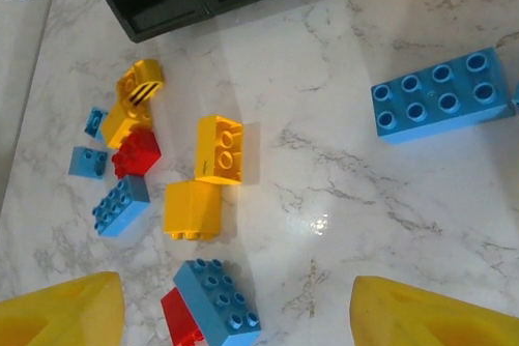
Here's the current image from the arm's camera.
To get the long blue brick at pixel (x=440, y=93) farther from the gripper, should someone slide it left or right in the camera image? right
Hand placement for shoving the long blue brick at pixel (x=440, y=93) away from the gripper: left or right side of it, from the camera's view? left
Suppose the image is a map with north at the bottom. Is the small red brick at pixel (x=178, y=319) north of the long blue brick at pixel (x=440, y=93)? yes
